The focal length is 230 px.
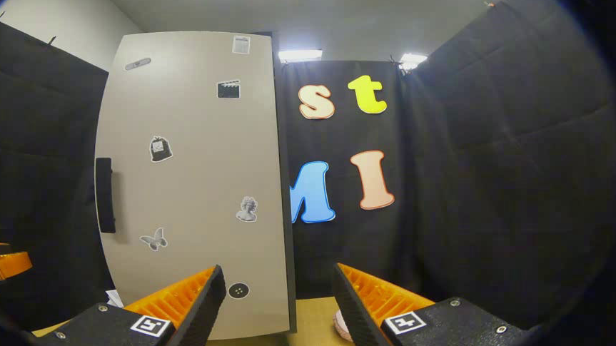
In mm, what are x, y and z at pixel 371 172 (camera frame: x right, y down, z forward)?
(278, -2, 973)

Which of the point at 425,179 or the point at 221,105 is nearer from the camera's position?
the point at 221,105

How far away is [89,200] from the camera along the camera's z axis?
0.651 m

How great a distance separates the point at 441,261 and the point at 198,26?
9.323 feet

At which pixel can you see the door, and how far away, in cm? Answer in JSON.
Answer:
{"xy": [190, 188], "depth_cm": 31.9}

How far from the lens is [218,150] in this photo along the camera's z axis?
1.140ft

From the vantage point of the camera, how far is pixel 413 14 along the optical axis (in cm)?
153.7

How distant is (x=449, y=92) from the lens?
78.9 centimetres

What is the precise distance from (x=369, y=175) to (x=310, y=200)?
28.3cm

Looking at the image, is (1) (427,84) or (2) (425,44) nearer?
(1) (427,84)

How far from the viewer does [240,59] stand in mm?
380

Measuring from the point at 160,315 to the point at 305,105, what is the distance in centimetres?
105.9

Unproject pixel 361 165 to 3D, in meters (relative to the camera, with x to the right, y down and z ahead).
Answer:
(0.234, -0.037, 0.979)

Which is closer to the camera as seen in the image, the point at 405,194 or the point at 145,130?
the point at 145,130

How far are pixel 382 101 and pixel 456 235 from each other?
772 millimetres

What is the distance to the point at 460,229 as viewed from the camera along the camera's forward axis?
28.23 inches

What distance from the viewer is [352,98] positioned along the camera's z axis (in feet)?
3.460

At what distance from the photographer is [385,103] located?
41.33 inches
